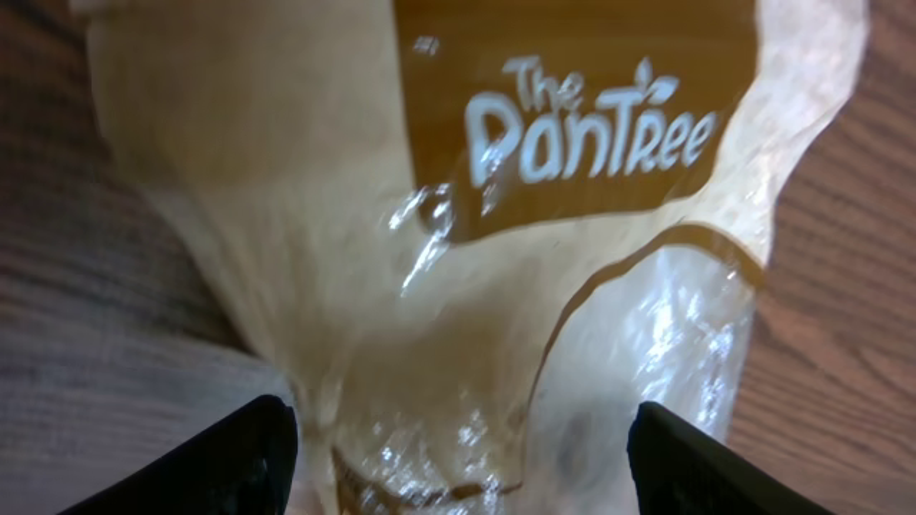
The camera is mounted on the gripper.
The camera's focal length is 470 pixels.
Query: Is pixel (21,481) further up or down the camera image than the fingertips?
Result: down
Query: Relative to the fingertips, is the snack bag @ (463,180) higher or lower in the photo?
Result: higher
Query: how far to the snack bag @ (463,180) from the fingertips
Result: 5.3 centimeters
